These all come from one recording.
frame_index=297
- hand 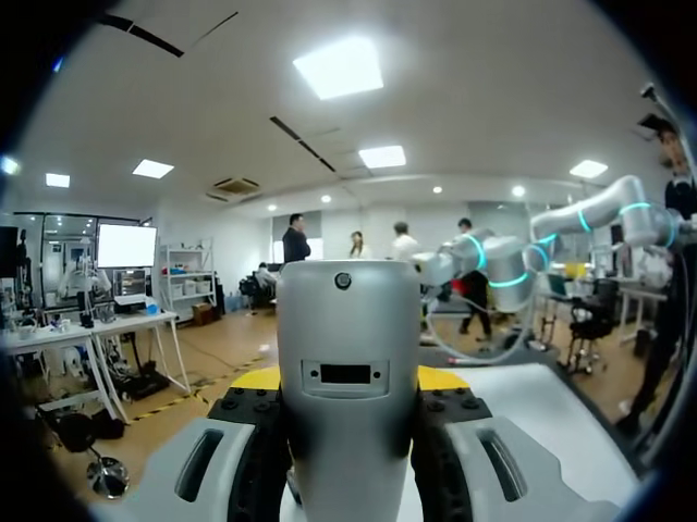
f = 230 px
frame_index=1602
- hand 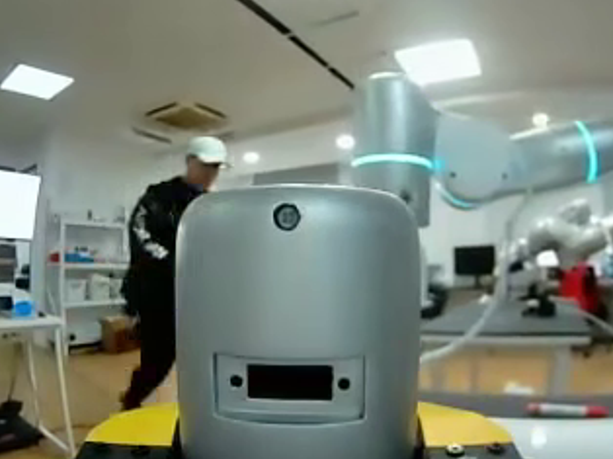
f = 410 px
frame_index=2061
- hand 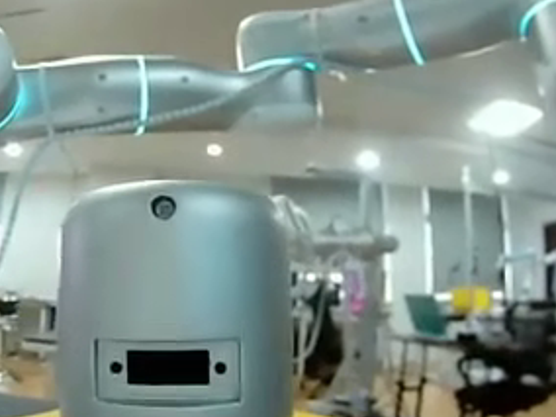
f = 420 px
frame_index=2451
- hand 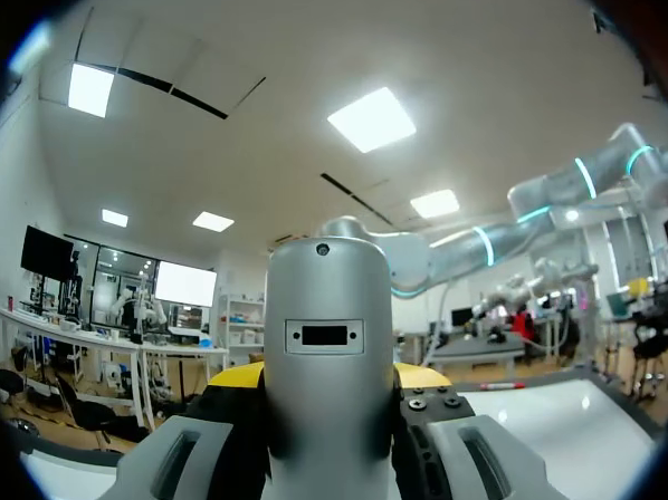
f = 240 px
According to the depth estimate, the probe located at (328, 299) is 8 cm from the camera.
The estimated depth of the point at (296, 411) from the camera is 7 cm.
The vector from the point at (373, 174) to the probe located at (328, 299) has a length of 282 cm.
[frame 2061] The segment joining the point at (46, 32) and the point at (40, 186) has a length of 279 cm.
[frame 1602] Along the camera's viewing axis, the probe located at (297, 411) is 7 cm out.
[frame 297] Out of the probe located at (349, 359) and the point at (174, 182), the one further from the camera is the point at (174, 182).
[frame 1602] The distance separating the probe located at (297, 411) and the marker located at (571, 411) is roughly 67 cm.
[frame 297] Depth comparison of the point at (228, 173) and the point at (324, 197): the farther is the point at (324, 197).
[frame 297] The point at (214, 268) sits 449 cm from the camera.
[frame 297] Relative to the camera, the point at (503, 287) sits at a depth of 46 cm.
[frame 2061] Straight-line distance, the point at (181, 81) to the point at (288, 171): 497 cm.
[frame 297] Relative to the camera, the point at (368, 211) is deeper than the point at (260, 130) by 306 cm.
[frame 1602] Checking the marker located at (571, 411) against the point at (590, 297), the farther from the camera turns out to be the point at (590, 297).
